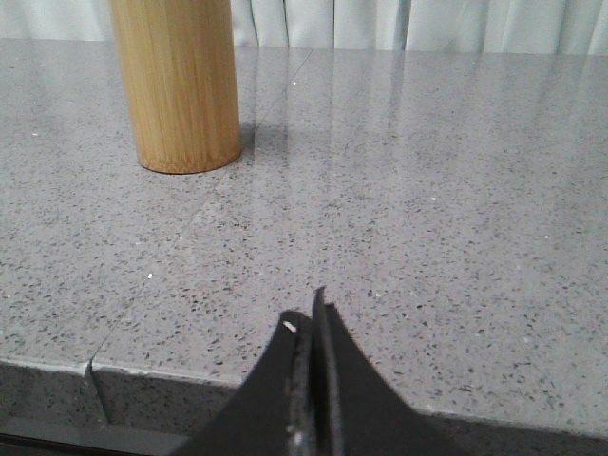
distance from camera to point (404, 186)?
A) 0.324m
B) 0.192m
A)
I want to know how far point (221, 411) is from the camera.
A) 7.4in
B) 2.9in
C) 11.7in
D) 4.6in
B)
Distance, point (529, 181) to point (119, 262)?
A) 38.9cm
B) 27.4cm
B)
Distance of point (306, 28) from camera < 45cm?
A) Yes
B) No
B)
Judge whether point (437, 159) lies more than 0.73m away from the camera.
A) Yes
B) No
B)
